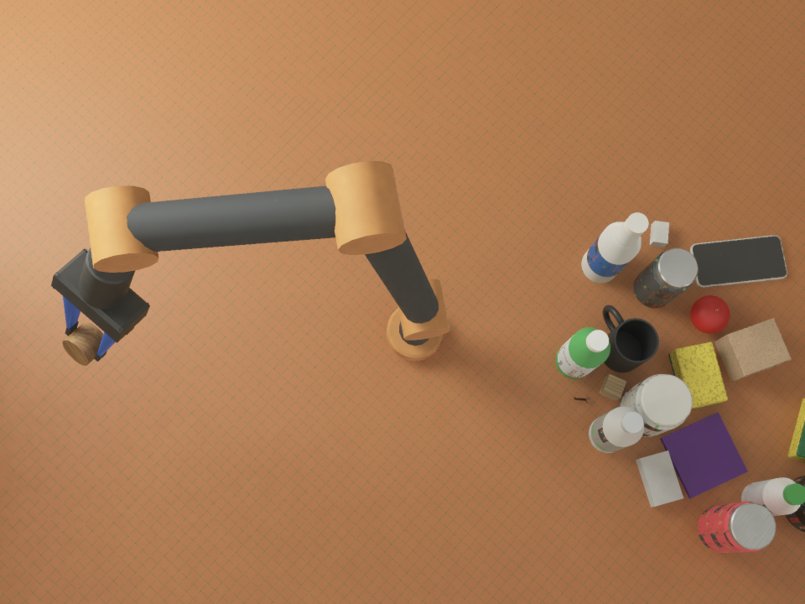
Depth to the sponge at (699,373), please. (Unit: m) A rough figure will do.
1.7 m

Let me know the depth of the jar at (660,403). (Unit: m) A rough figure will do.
1.6 m

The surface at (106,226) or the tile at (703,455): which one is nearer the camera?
the surface at (106,226)

